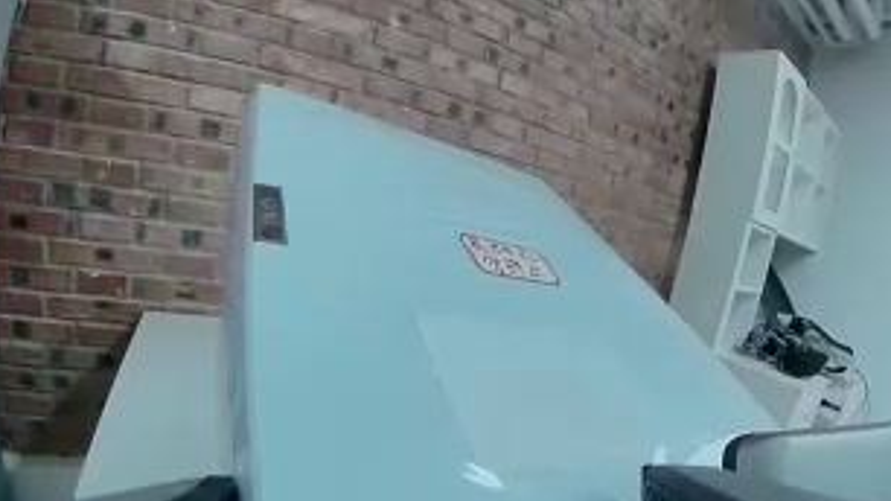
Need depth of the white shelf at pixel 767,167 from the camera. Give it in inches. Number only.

52.3

